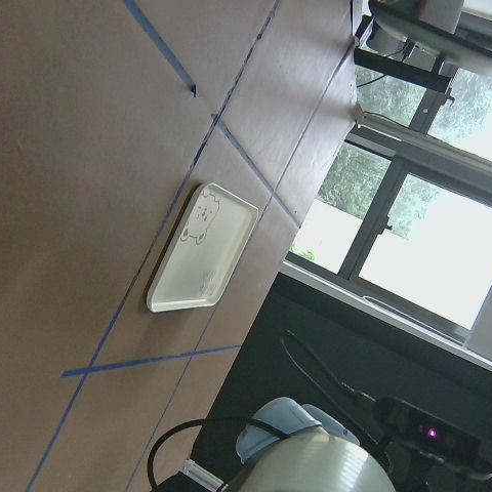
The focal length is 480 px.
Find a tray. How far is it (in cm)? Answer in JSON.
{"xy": [218, 220], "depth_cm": 85.4}
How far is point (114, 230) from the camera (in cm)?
57.5
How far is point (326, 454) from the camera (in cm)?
30.1
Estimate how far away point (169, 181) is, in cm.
64.6
